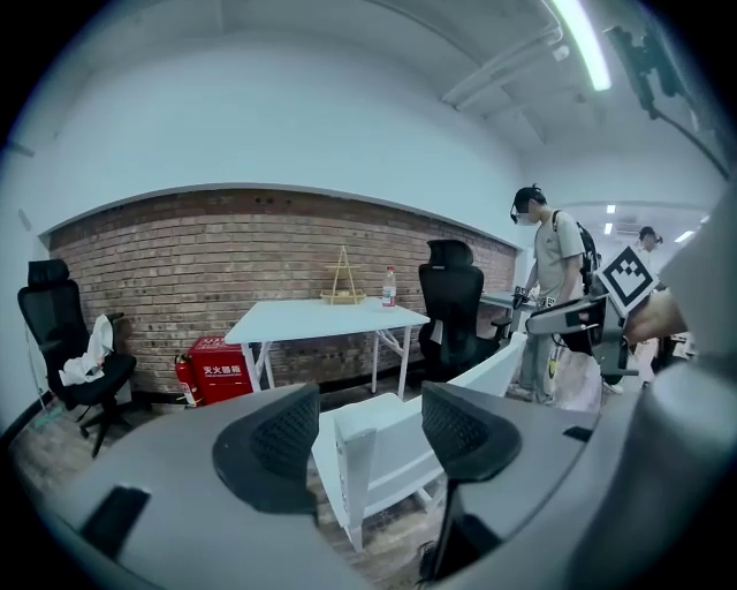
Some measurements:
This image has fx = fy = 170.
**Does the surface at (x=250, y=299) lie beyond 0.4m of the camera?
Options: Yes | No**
Yes

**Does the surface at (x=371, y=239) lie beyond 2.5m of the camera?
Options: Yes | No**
No

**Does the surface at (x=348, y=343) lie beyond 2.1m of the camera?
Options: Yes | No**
No

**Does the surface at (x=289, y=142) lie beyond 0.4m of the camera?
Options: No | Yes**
Yes

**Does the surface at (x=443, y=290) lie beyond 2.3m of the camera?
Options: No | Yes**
No

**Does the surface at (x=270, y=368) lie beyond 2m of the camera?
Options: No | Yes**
No

